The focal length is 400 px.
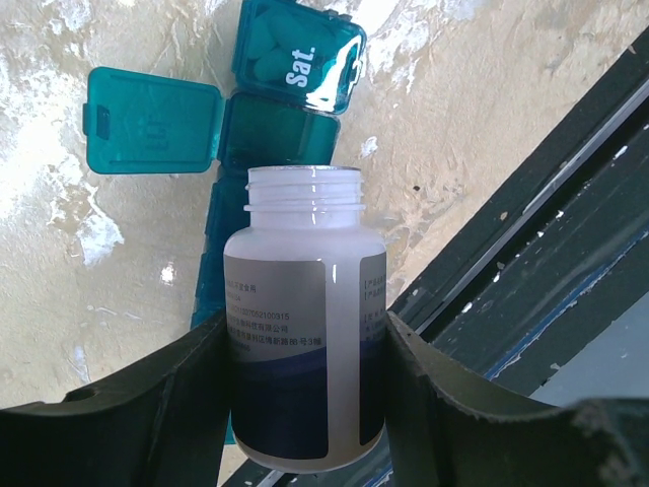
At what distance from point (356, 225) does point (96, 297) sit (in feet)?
0.416

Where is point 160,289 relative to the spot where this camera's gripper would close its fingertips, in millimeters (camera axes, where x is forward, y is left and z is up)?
(29, 69, 5)

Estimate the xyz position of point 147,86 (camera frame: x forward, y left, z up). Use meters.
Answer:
(0.106, 0.050, 0.043)

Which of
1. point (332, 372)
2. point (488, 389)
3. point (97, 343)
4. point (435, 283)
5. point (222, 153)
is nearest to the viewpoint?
point (488, 389)

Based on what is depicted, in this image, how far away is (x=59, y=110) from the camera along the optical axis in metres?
0.133

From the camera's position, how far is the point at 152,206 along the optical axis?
0.519 ft

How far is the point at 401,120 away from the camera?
0.550ft

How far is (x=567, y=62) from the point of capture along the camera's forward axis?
0.174m

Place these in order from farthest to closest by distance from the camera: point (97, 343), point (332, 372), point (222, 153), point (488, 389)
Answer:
1. point (97, 343)
2. point (222, 153)
3. point (332, 372)
4. point (488, 389)

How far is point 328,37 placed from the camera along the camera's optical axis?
0.404 ft

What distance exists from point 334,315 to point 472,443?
5.9cm

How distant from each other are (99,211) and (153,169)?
0.051 meters

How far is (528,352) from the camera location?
0.262 meters

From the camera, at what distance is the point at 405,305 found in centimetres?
22.9

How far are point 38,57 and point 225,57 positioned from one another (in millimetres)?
58

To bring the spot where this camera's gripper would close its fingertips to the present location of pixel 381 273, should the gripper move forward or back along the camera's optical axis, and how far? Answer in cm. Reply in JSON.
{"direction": "back", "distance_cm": 3.2}

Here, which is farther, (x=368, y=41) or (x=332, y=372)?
(x=368, y=41)

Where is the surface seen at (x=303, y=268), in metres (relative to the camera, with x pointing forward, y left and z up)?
(0.101, 0.007, -0.006)

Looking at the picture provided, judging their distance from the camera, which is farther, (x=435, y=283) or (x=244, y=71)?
(x=435, y=283)

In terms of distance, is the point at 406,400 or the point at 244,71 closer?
the point at 406,400

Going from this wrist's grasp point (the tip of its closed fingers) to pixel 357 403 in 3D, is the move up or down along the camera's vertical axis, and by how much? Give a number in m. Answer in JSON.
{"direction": "down", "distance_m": 0.020}

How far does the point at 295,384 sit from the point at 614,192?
20.9 centimetres

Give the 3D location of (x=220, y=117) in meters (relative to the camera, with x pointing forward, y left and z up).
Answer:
(0.128, 0.036, 0.042)

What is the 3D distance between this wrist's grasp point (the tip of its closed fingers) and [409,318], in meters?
0.102

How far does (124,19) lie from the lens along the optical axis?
0.126 meters

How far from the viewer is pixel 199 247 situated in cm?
17.2

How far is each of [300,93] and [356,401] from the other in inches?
3.82
